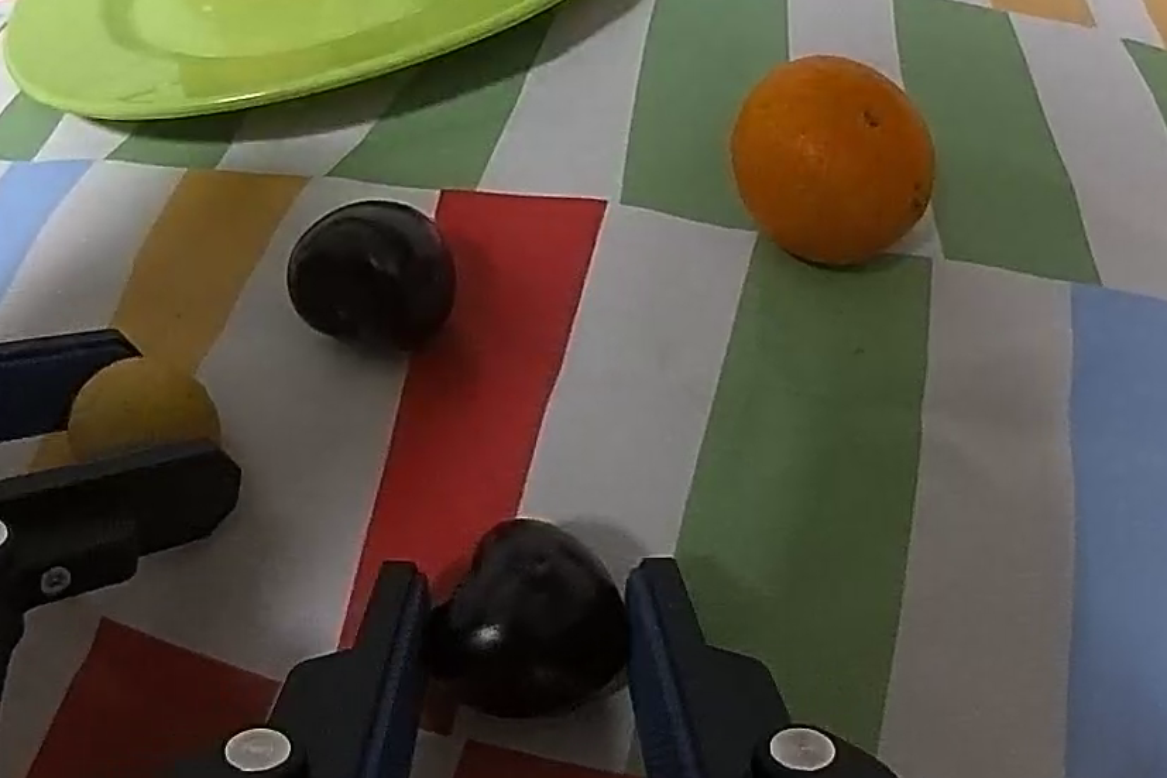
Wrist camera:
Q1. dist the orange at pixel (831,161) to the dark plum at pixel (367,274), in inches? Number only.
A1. 3.3

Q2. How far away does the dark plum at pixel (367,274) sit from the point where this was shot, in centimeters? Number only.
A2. 14.7

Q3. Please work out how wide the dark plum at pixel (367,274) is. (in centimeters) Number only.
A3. 3.1

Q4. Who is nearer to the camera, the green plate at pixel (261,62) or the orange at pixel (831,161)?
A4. orange

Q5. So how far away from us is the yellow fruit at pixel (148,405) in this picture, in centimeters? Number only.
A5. 13.5

